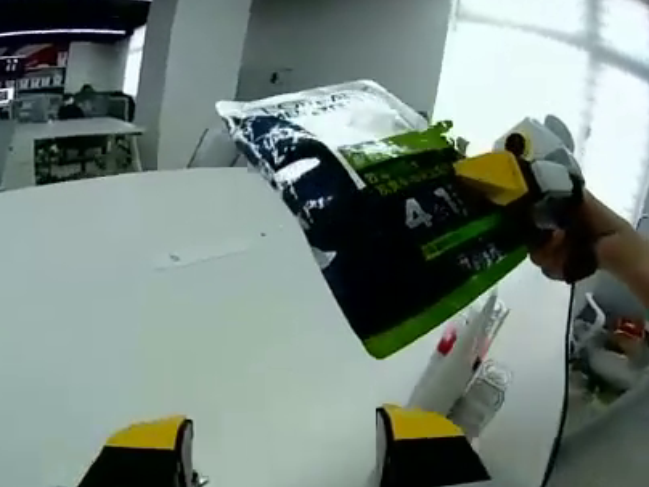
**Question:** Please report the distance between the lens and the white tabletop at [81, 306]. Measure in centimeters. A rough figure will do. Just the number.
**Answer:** 35

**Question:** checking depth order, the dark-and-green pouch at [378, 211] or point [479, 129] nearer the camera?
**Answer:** dark-and-green pouch at [378, 211]

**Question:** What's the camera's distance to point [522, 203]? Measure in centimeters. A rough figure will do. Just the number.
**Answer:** 18

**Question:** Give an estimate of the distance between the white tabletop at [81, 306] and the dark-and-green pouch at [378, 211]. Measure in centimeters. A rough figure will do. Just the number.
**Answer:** 40

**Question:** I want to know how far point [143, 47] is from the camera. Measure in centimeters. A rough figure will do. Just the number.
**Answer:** 241

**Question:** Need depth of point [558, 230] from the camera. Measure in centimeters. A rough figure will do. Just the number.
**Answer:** 21

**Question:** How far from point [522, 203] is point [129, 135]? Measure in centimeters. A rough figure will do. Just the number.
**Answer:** 269

